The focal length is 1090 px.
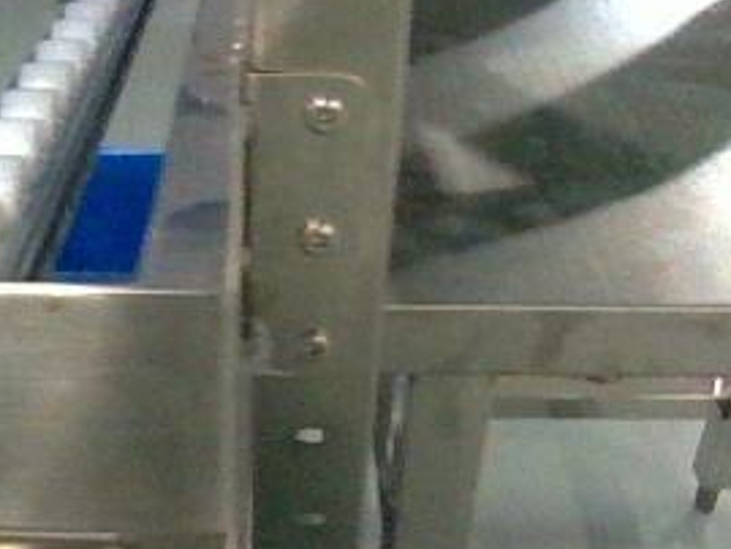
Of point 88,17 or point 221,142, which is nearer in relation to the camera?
point 221,142

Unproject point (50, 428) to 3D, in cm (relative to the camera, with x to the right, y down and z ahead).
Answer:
(-7.3, 3.5, 24.9)

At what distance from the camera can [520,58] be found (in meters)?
0.67

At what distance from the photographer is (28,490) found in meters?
0.26

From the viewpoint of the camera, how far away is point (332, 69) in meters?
0.34

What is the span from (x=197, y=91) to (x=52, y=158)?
7.5 cm

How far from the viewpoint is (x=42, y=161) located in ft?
1.25

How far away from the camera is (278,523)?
474 millimetres

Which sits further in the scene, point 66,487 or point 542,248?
point 542,248

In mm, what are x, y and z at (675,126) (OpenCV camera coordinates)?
(165, -81, 606)

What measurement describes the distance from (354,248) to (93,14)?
237 mm

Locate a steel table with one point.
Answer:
(707, 88)

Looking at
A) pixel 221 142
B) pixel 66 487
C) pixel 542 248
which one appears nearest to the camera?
pixel 66 487

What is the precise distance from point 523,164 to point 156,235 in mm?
329

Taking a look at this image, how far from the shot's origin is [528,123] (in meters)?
0.60

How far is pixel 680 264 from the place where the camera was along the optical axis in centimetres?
49.4

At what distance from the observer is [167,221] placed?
268 millimetres

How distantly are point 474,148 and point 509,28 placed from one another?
16.5cm
